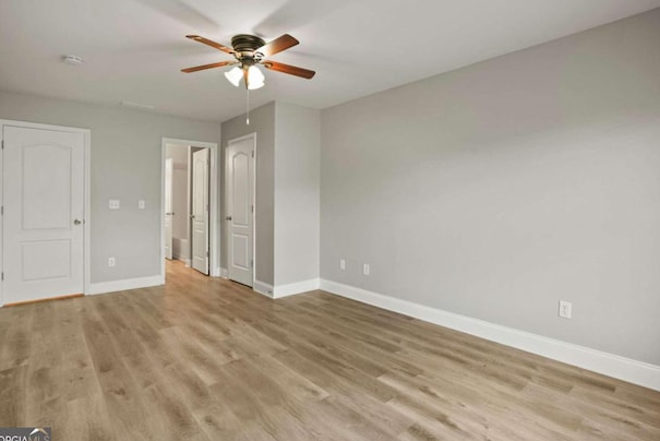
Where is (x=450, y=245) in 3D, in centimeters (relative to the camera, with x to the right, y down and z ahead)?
(119, 24, 355)

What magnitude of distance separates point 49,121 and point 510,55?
5.22 m

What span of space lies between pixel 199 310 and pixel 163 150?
2.57 meters

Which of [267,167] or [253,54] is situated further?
[267,167]

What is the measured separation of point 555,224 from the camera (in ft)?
9.33

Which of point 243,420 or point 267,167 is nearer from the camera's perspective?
point 243,420

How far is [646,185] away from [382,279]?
2552 millimetres

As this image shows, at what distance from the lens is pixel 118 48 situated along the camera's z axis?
2.96 meters

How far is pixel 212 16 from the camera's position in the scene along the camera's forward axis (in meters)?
2.47

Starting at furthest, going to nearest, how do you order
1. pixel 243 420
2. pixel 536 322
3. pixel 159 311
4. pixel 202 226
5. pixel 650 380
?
pixel 202 226, pixel 159 311, pixel 536 322, pixel 650 380, pixel 243 420

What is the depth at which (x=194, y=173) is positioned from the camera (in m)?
6.40

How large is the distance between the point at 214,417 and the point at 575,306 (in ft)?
8.84

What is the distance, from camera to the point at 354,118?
4.53 meters

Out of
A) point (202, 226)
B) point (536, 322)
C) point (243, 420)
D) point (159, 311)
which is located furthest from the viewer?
point (202, 226)

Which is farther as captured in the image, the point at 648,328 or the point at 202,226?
the point at 202,226

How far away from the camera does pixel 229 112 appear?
5.15 m

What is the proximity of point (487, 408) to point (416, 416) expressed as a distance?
0.46 metres

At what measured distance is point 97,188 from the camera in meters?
4.79

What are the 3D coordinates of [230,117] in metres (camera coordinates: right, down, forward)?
(-1.51, -1.57, 5.42)

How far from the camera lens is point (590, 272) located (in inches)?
106

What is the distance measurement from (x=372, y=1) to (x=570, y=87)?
1685 millimetres

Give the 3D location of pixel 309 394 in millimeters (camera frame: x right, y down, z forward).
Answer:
(-135, 1138, 2349)

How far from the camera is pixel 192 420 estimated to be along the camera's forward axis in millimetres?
2051
